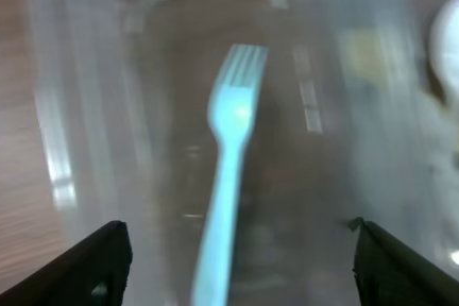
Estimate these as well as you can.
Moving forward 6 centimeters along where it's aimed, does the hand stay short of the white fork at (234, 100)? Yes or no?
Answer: Yes.
